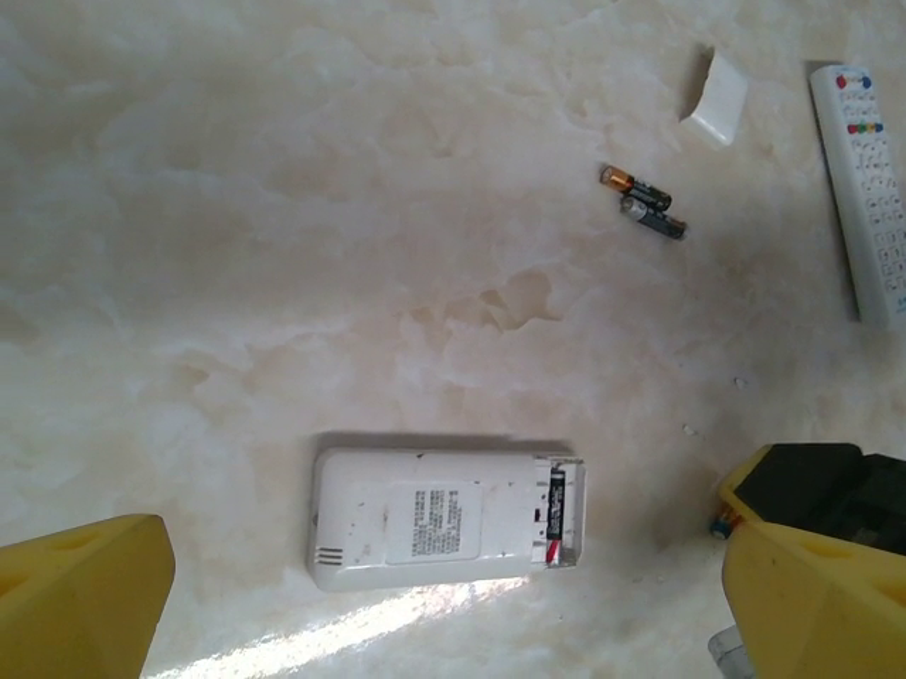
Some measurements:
How far forward, along the gripper's axis, is the remote control at 864,184 from the tips of the jaws? around 309mm
After going 230mm forward, am I still short of the small white battery cover at 715,99? yes
Q: lateral offset of the remote control at 864,184 from the end effector's fingertips. right: 277mm
